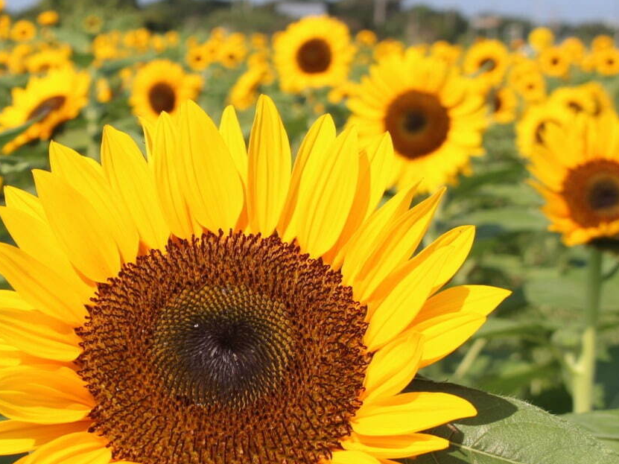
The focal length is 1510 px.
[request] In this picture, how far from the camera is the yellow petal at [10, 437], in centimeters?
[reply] 52.4 centimeters
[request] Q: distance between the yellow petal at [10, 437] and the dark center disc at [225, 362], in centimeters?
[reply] 7.9 centimeters
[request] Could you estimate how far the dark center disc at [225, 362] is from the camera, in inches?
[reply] 20.8 inches
